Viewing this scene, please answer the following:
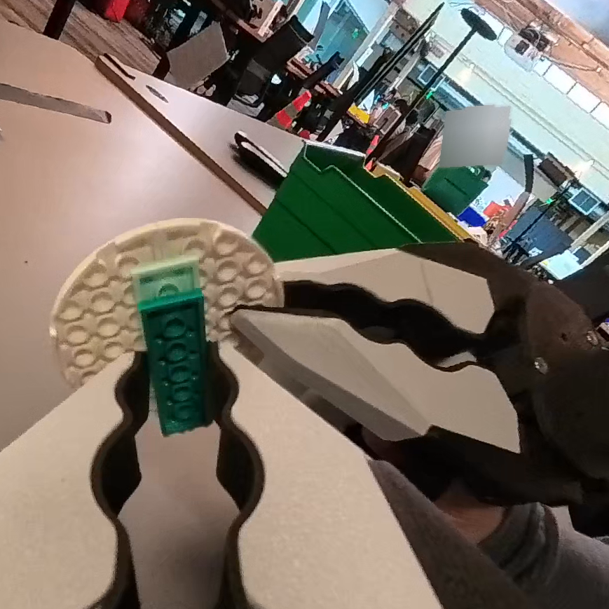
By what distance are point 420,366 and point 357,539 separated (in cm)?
10.2

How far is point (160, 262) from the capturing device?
0.14 m

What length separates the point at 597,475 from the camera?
0.672ft

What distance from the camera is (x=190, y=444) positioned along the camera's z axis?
25.0 cm

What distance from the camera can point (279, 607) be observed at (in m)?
0.07

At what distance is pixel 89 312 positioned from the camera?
141 mm

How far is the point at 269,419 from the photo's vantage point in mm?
105

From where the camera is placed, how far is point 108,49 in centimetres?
477.6

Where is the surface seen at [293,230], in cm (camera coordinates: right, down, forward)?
(-1.7, -6.1, 53.5)

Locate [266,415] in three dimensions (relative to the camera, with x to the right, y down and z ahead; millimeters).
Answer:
(-8, 21, 107)

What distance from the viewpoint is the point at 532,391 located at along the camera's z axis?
20.4 cm

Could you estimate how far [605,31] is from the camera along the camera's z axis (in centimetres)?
599.4

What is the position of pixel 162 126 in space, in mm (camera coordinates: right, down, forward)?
(-180, -210, 711)
